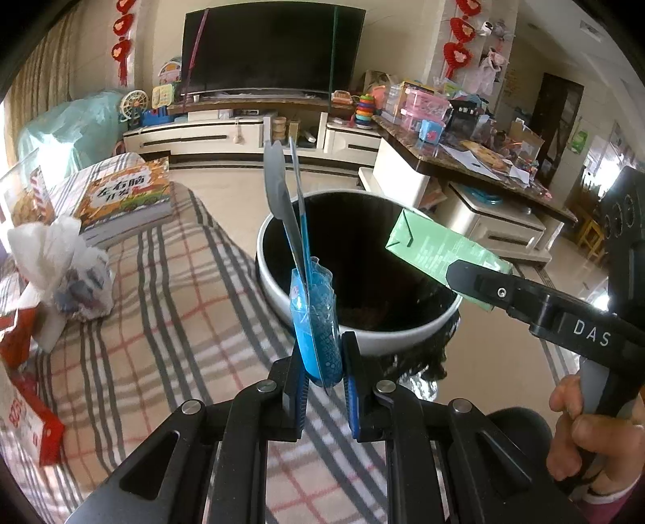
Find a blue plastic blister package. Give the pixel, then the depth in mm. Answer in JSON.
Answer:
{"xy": [317, 322], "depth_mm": 77}

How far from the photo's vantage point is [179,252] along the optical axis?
0.690ft

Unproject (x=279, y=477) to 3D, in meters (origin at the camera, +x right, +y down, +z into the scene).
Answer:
(-0.028, 0.119, 0.110)

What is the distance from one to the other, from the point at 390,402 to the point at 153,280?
0.211 m

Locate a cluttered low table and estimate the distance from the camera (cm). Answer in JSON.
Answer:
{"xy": [430, 160], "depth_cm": 70.2}

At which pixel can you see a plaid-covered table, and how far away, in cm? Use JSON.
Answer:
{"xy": [169, 322], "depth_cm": 16.0}

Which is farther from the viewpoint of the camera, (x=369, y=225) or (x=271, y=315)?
(x=369, y=225)

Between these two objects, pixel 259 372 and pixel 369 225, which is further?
pixel 369 225

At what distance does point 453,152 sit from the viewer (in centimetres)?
81.5

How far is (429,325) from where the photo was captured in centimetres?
16.8

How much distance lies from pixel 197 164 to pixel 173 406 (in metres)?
1.719

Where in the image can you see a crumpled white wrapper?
(65,270)

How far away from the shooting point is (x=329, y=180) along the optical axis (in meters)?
1.441

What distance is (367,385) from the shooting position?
0.261ft

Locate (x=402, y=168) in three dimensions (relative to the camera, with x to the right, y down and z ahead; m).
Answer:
(0.322, -0.462, 0.950)

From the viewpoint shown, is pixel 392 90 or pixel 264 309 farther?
pixel 392 90

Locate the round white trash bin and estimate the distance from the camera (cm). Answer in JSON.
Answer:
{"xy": [403, 336], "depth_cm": 16.0}

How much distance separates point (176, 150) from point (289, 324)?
5.807 ft

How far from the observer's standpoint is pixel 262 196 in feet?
4.061

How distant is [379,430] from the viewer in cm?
6.4

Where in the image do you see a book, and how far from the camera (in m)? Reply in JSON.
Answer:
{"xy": [129, 201], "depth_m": 0.231}

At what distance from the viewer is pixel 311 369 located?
8.2 cm

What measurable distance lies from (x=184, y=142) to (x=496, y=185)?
70.20 inches
